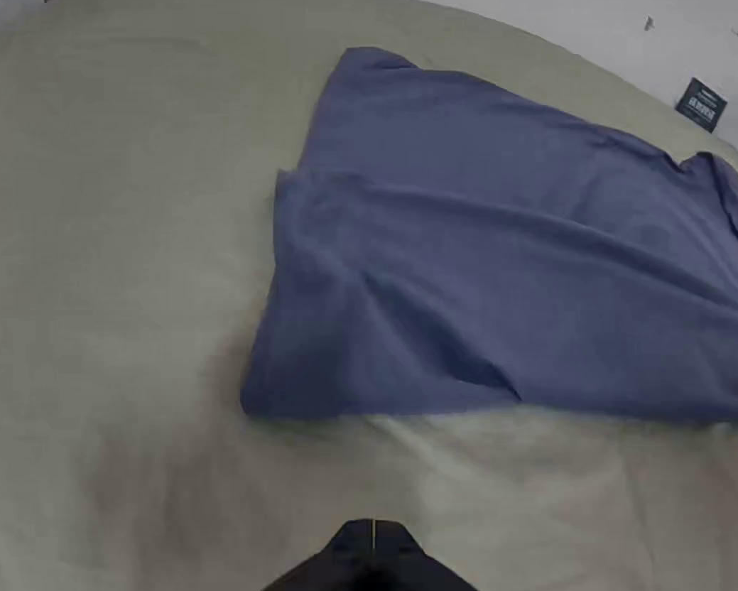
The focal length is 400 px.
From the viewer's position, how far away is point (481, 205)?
9.64 inches

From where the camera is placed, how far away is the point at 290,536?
123mm

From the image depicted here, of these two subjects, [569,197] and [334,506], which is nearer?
[334,506]

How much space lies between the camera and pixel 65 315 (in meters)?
0.15

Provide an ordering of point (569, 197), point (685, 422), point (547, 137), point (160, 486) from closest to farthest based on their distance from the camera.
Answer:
point (160, 486) < point (685, 422) < point (569, 197) < point (547, 137)

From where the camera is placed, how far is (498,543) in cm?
13.4

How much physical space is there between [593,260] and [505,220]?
68 mm

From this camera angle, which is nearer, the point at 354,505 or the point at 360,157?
the point at 354,505

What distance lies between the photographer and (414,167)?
0.26 m

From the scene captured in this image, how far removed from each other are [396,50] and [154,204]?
0.36 metres

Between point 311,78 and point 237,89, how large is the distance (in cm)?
6.9

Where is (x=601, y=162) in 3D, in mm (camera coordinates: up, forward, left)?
(139, 345, -225)

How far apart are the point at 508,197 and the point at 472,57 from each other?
339 mm

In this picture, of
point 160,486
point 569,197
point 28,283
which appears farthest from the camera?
point 569,197

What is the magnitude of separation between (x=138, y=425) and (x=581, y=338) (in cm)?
22.1

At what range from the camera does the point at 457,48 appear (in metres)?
0.50

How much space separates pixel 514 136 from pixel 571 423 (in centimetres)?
25.6

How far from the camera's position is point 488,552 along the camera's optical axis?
0.13m

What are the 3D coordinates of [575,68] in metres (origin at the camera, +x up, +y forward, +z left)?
(0.472, 0.669, -0.403)

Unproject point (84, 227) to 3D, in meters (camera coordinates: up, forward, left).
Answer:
(0.043, 0.186, 0.155)

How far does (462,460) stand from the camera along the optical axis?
0.502 feet

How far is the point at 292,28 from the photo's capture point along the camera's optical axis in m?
0.42

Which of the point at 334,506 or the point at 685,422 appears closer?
the point at 334,506
